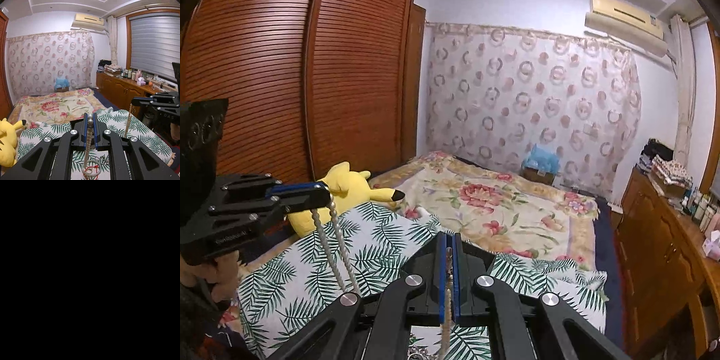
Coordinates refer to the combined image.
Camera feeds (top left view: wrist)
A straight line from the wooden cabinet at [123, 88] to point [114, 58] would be 959 millimeters long.
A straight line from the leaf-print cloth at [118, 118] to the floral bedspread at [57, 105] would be 901 millimeters long.
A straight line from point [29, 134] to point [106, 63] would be 2194 millimeters long.
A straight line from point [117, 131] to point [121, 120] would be 94 millimeters long.
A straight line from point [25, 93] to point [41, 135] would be 1996 millimeters long.
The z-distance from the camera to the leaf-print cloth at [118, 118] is 487 millimeters.
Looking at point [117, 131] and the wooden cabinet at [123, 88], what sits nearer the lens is point [117, 131].
